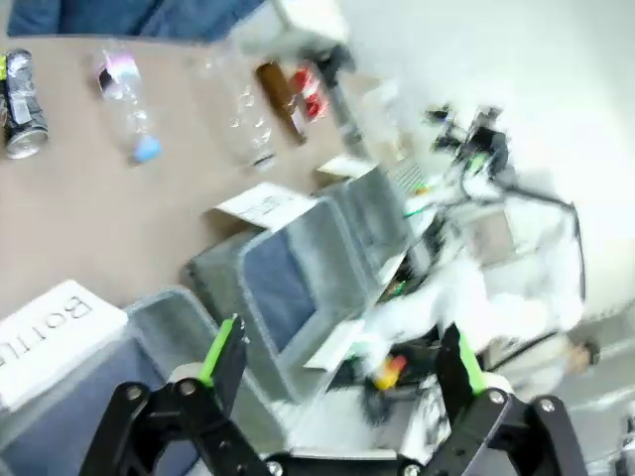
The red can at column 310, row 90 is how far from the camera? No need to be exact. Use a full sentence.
From the lens, the red can at column 310, row 90 is about 83 centimeters away.
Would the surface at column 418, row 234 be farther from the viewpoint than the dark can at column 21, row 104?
Yes
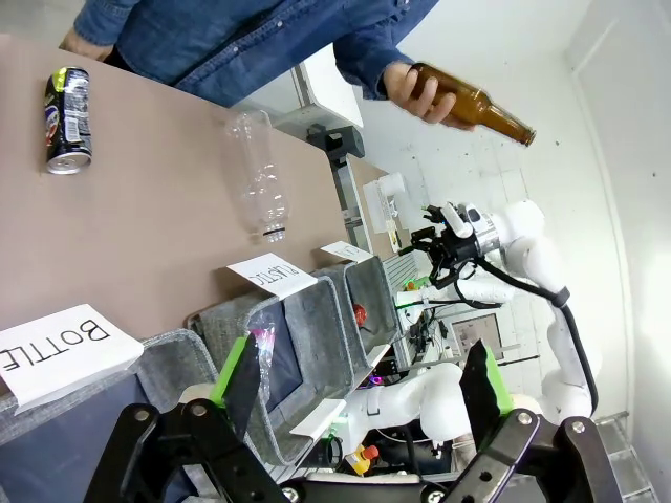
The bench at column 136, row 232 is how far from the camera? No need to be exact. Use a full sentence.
From the lens, the bench at column 136, row 232 is about 43 centimeters away.
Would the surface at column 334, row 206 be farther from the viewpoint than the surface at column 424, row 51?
No
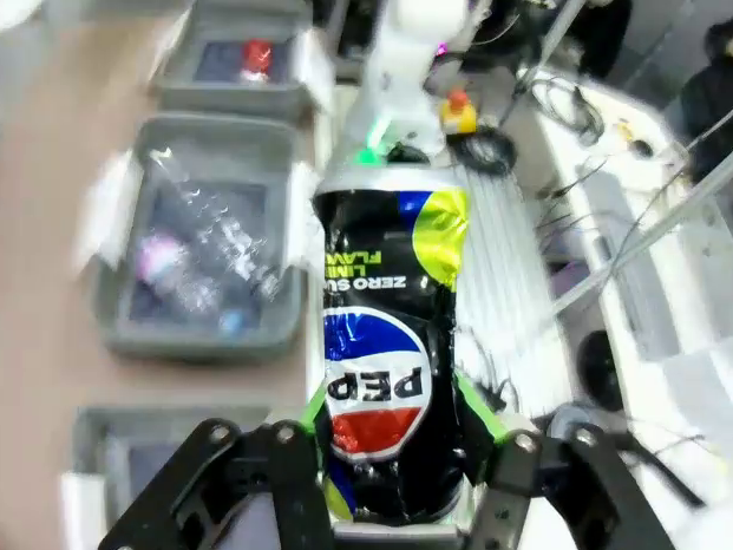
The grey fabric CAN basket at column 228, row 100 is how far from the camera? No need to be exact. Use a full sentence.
From the lens, the grey fabric CAN basket at column 228, row 100 is about 55 centimeters away.
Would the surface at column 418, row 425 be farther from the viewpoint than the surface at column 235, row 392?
No
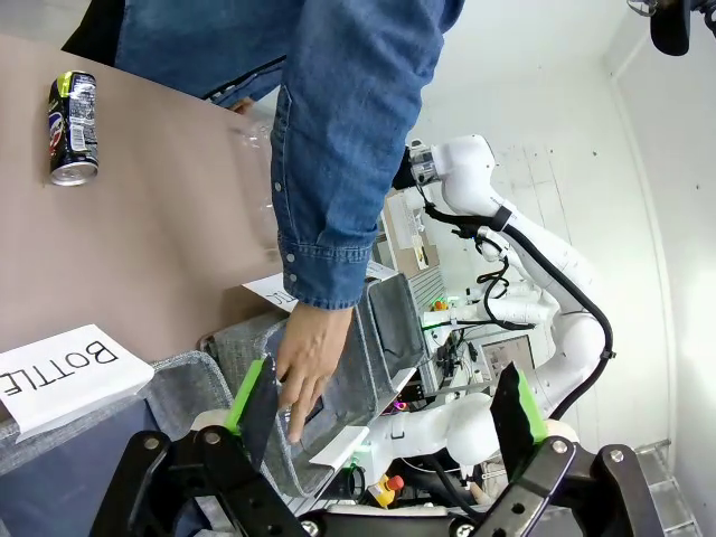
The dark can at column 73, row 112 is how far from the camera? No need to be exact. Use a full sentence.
From the lens, the dark can at column 73, row 112 is about 31 centimeters away.
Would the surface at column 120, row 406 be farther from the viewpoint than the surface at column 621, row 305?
No
